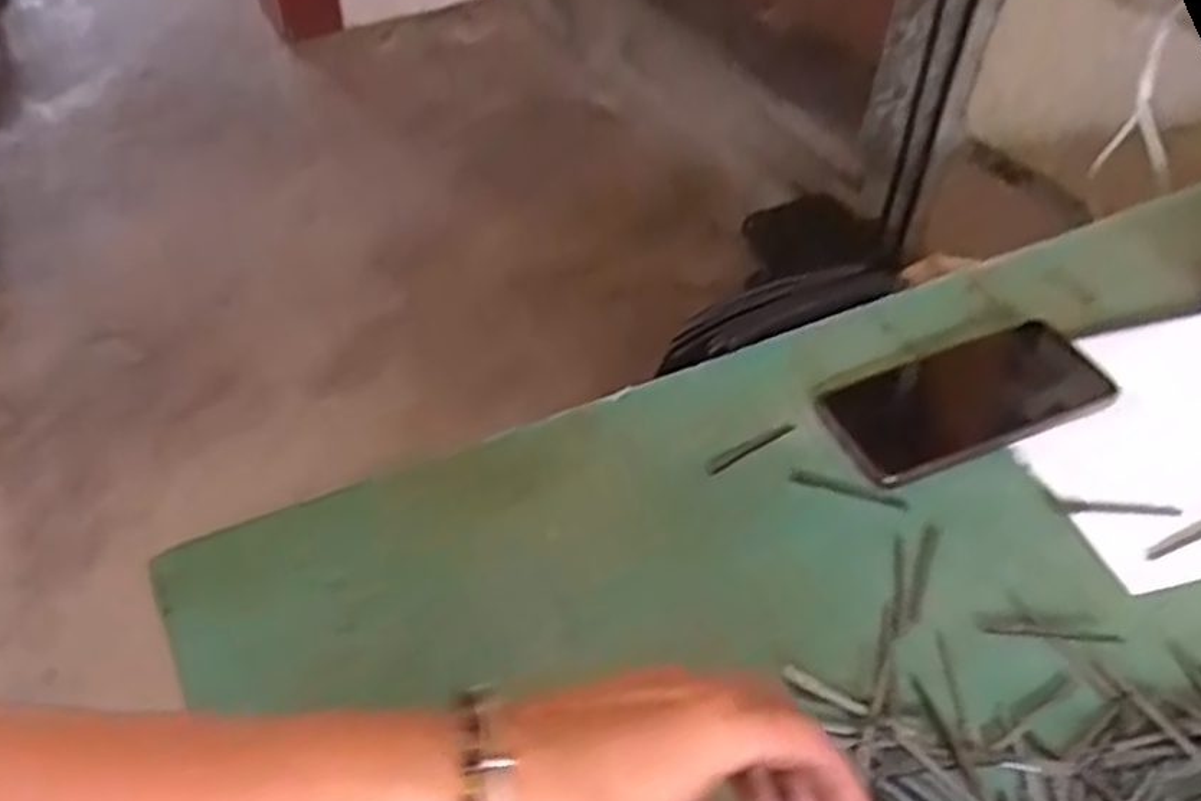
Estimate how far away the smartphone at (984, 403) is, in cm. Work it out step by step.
Edges: (844, 449), (1090, 359)
True size across the line of sight: about 15.7 cm
Size in the image = sqrt((1090 - 844)^2 + (449 - 359)^2) = 262 px
Focal length: about 970 px
Depth = focal length * true size / size in the image = 970 * 15.7 / 262 = 58.1 cm
